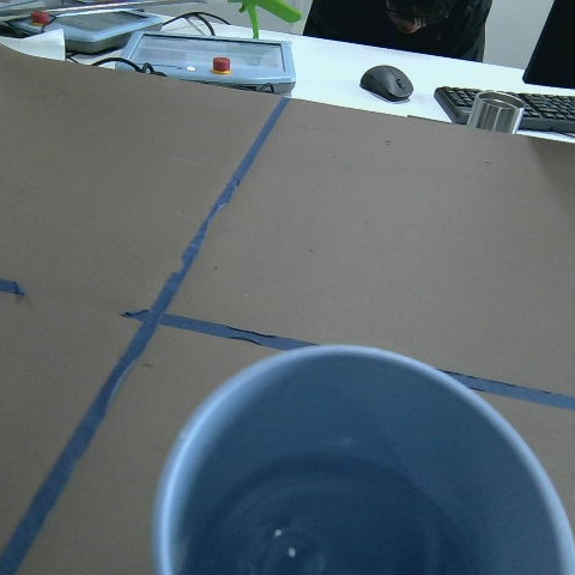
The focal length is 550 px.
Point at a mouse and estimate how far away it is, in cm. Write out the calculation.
Position in the image: (386, 83)
Edge pixels: (365, 71), (412, 94)
Size in pixels = sqrt((412 - 365)^2 + (94 - 71)^2) = 52 px
True size: about 9.4 cm
Depth = focal length * true size / size in pixels = 550 * 9.4 / 52 = 99.4 cm
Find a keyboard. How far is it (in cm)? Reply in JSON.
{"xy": [568, 110], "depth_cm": 94.5}
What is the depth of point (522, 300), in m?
0.379
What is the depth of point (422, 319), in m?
0.353
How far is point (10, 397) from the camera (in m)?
0.276
